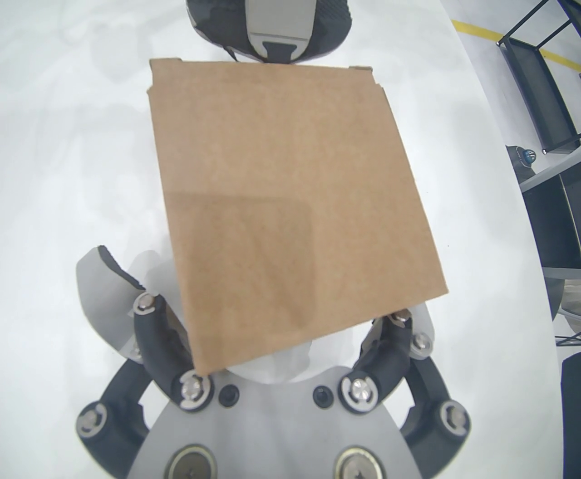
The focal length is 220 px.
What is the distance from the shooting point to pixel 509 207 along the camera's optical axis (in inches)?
7.46

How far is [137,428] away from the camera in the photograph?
0.201 ft

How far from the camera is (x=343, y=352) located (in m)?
0.132

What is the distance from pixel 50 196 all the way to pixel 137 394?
0.386 feet

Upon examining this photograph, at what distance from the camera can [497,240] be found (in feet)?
0.585

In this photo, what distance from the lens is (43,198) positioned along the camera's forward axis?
0.111 m

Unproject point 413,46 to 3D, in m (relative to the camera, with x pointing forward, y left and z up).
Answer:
(0.202, -0.136, 0.198)

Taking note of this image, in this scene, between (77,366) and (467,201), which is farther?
(467,201)

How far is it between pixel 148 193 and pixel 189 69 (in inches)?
3.22

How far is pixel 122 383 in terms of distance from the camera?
70mm

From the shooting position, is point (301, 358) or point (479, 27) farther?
point (479, 27)

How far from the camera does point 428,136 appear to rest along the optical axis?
0.595 ft

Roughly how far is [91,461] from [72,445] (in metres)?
0.013

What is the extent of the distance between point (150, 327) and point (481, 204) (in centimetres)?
25.6

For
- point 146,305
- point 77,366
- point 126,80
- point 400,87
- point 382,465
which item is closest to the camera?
point 382,465

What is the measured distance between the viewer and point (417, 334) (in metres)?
0.080

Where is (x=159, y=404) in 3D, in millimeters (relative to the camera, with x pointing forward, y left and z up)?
(108, 62, -84)
